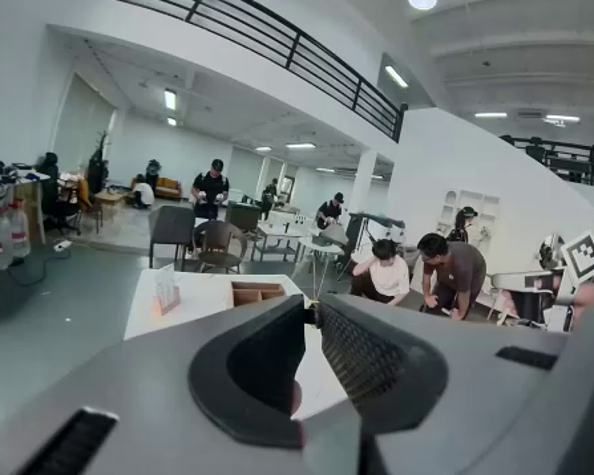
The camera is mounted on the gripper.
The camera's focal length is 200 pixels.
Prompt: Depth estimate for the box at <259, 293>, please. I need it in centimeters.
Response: 69.2

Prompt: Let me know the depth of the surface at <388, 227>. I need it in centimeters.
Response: 309.4

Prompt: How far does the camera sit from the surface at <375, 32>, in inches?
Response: 100.8

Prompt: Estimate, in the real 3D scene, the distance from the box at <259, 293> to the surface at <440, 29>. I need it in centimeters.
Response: 618.2

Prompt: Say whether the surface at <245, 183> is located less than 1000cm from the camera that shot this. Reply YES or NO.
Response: YES.

